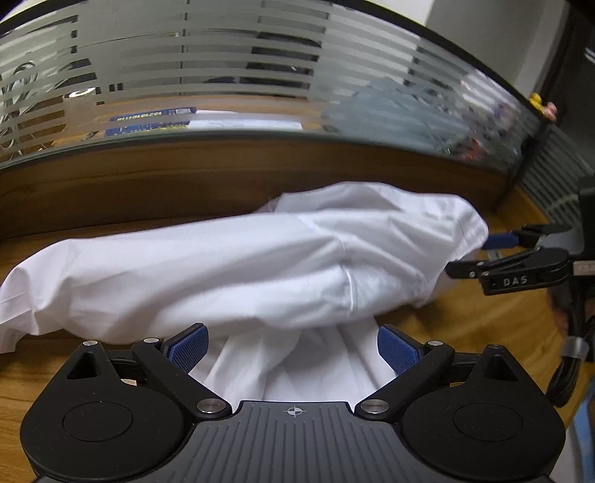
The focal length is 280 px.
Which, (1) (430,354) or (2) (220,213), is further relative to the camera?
(2) (220,213)

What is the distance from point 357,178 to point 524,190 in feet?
1.687

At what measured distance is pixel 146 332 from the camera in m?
0.209

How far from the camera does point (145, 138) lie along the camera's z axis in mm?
289

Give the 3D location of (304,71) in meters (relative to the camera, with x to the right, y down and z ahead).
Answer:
(0.010, -0.237, 0.301)

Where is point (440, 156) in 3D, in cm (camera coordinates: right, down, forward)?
(26.6, -18.8, 44.8)

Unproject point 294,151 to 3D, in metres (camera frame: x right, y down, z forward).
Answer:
(-0.003, -0.148, 0.371)

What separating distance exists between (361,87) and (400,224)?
217 millimetres

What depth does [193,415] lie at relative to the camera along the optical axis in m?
0.057

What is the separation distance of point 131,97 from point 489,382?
1.311 ft

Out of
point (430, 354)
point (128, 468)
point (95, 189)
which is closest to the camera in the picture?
point (128, 468)

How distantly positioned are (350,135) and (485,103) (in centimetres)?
29.6

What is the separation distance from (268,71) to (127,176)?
0.752 ft

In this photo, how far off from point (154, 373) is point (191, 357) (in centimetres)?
4.4

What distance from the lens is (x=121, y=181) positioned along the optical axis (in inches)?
12.53

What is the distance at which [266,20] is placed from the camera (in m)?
0.240

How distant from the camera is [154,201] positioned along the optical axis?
35.9cm

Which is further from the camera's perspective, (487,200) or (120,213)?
(487,200)

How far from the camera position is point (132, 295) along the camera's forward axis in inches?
7.89

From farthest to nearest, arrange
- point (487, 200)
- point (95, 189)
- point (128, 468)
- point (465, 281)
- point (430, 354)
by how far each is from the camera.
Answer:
point (487, 200) → point (465, 281) → point (95, 189) → point (430, 354) → point (128, 468)

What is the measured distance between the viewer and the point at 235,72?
280 millimetres

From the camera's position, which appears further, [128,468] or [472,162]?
[472,162]

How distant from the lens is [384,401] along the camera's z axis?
0.063 metres
